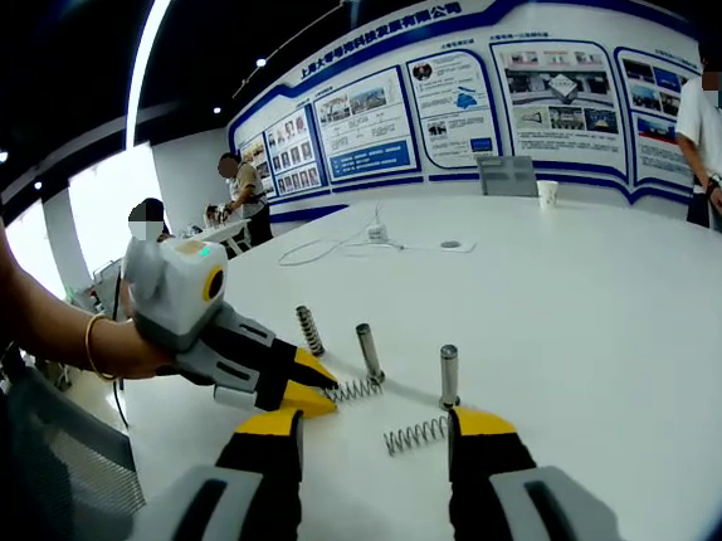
What is the depth separation between the spot at (468, 336) and the spot at (307, 74), the farther of the two?
Options: 2.2 m | 3.5 m
Answer: 2.2 m
What is the depth separation between the spot at (405, 116) and the spot at (317, 102), the farther of the two?
Options: 0.3 m | 2.2 m | 0.5 m | 1.1 m
Answer: 0.5 m
What is the depth separation between the spot at (396, 491) and the spot at (410, 256), the farther of the two?
Options: 0.8 m | 1.7 m | 0.4 m
Answer: 0.4 m
How far do you reckon the spot at (317, 102) is from the spot at (410, 256)?
Options: 0.9 m | 2.9 m | 1.7 m | 0.5 m
Answer: 2.9 m
